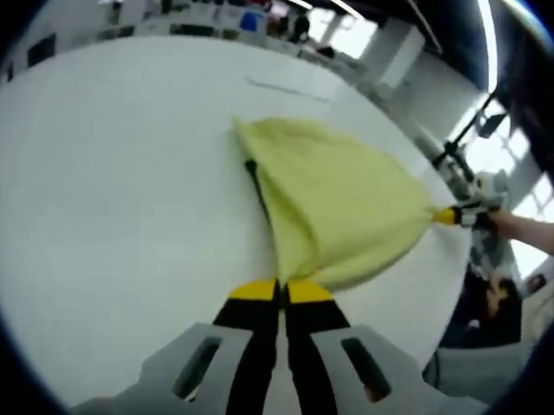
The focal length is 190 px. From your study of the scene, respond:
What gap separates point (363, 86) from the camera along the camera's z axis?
9.344ft

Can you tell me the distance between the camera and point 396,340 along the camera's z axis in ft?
0.45

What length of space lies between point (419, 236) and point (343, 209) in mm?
179

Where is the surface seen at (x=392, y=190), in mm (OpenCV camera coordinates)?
(187, -25, 275)

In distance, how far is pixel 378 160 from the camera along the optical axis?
328 mm

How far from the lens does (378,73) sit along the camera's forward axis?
9.901 ft

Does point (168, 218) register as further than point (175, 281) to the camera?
Yes

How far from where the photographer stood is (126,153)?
0.15 meters

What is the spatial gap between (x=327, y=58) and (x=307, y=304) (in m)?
2.82

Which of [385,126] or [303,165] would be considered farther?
[385,126]

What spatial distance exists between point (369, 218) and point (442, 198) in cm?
47.8

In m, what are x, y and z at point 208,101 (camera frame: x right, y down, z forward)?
(-0.107, -0.164, 0.256)

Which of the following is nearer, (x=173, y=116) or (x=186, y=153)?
(x=186, y=153)

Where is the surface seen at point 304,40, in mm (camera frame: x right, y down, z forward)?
(370, -2227, 1873)

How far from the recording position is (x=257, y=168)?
0.20 metres

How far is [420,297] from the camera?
7.19 inches

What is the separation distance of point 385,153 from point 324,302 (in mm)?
431

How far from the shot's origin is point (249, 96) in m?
0.31

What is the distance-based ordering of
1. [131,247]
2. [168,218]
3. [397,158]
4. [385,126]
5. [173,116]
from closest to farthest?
[131,247]
[168,218]
[173,116]
[397,158]
[385,126]

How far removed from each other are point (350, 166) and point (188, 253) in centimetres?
23.9

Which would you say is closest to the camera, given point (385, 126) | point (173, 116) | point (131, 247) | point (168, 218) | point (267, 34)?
point (131, 247)

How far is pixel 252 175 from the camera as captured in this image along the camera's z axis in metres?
0.20

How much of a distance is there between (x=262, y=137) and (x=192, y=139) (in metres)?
0.09
